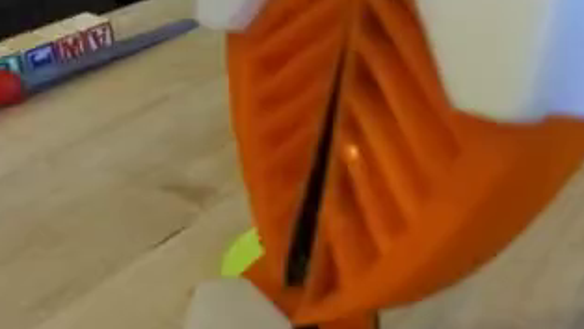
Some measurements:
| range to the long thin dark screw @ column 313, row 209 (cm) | 14.6 |
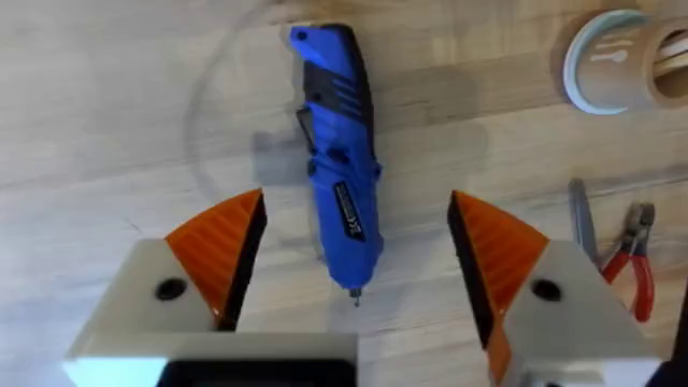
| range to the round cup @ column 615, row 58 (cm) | 27.8 |
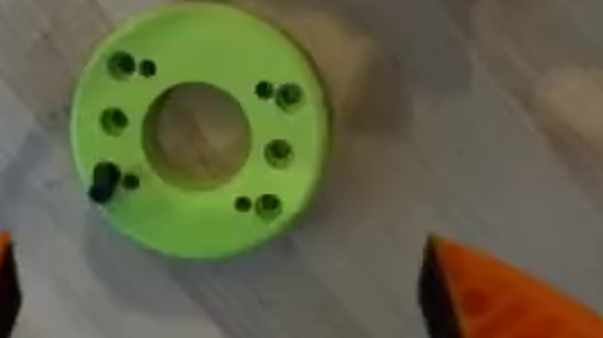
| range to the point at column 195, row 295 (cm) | 31.4 |
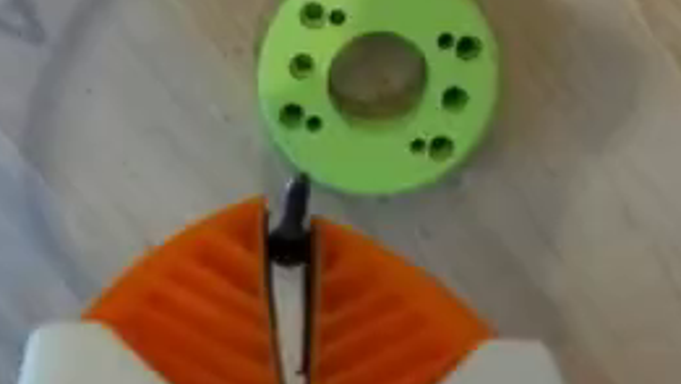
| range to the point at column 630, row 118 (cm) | 37.6 |
